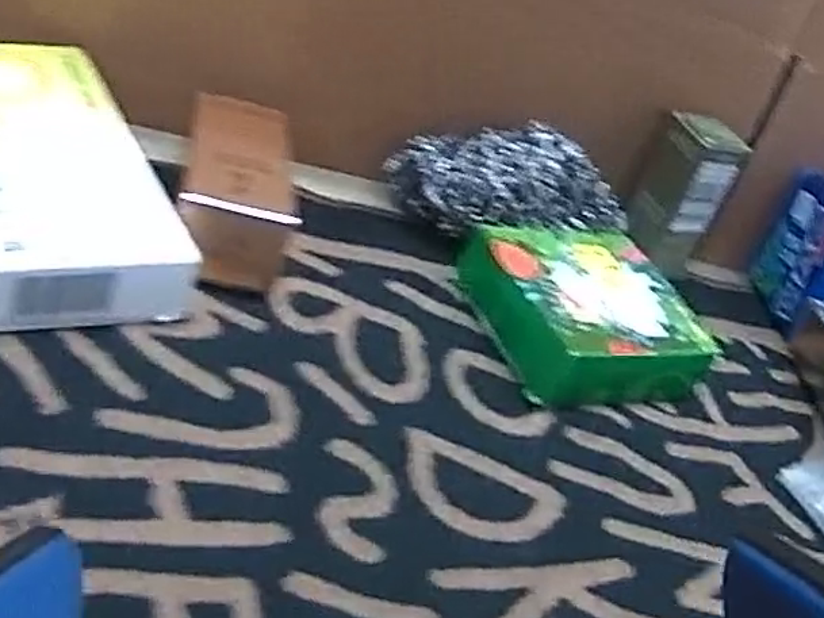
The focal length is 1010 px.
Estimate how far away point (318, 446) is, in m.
0.24
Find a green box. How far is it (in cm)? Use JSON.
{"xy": [586, 321], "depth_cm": 28.5}
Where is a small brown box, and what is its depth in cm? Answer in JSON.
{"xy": [233, 199], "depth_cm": 26.5}
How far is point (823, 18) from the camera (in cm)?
33.6
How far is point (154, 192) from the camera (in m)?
0.26
